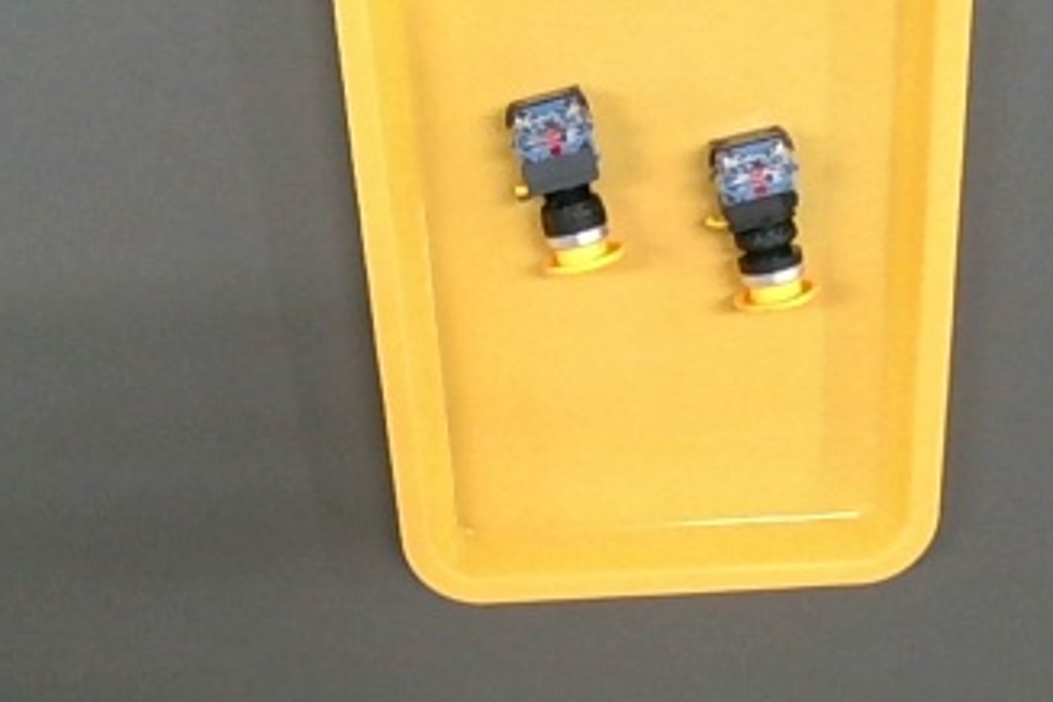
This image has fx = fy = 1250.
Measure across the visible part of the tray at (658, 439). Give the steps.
True size ≈ 26.8 cm
Opposite edges: (367, 253), (961, 217)
Size in the image = √((961 − 367)² + (253 − 217)²) = 595 px
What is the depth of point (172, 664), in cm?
68.8
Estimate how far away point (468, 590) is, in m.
0.636
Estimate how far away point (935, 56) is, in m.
0.530
